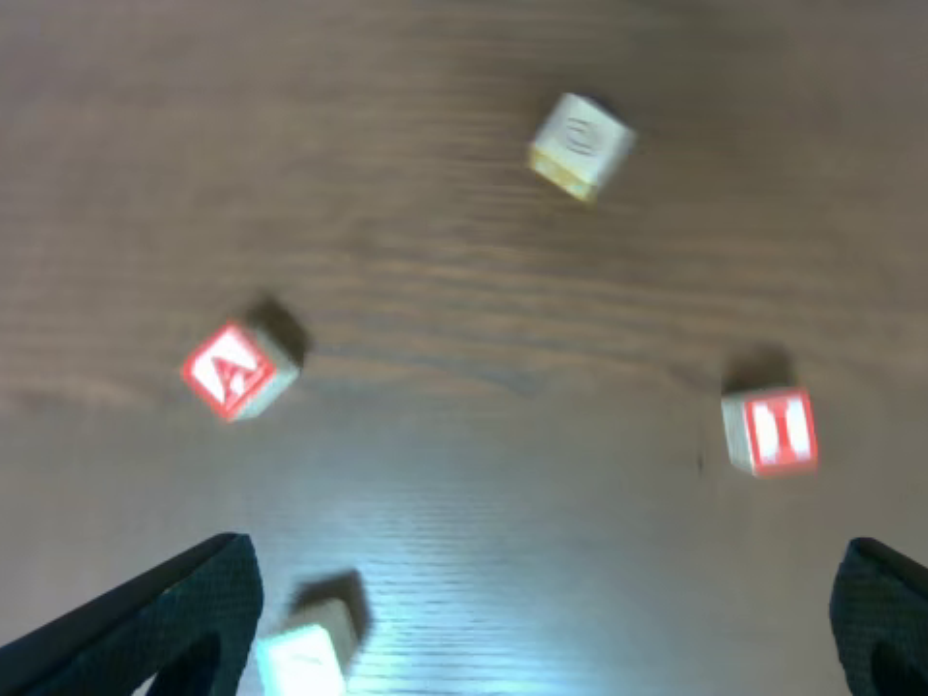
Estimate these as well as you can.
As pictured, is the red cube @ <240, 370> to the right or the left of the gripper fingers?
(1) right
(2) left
2
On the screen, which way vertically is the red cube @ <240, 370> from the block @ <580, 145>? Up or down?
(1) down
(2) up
1
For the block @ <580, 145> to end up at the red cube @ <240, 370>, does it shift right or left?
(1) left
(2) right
1
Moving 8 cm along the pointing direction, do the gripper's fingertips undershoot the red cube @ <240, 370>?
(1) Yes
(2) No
1
